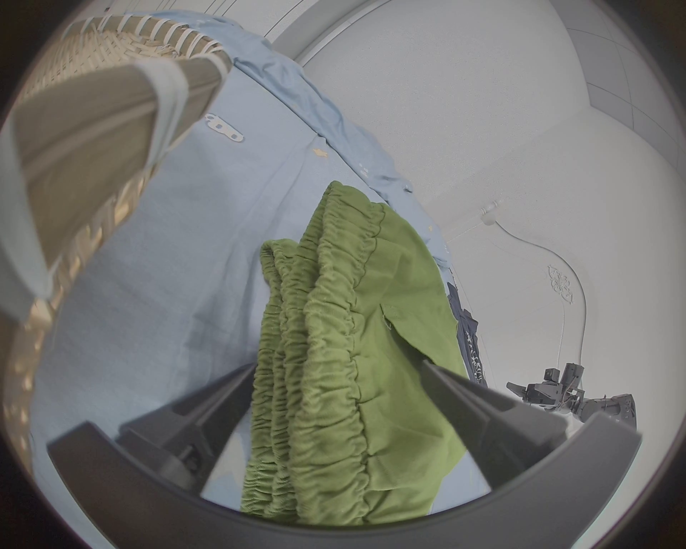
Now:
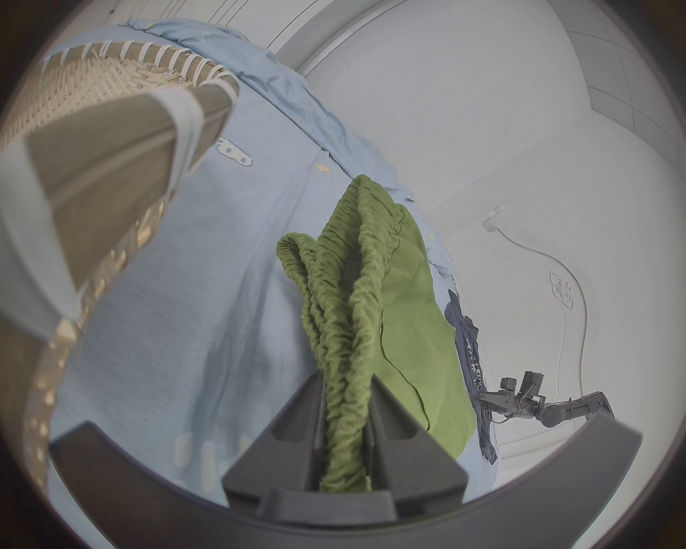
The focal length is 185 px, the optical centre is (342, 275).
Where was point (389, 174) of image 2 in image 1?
[388, 163]
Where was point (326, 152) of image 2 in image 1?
[323, 138]
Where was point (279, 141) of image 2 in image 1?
[274, 123]
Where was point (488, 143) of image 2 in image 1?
[486, 136]
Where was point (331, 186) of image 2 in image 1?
[329, 170]
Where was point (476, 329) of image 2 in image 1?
[475, 322]
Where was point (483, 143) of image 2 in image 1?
[482, 136]
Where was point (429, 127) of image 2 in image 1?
[427, 118]
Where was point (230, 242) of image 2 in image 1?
[215, 217]
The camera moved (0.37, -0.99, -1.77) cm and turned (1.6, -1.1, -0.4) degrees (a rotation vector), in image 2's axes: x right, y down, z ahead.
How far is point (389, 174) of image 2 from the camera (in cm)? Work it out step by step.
Same point in image 1: (388, 163)
Lens distortion: too large to triangulate
Depth by eye ≈ 59.4 cm
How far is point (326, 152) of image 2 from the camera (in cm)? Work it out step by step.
Same point in image 1: (323, 138)
Lens distortion: too large to triangulate
Depth by eye ≈ 38.9 cm
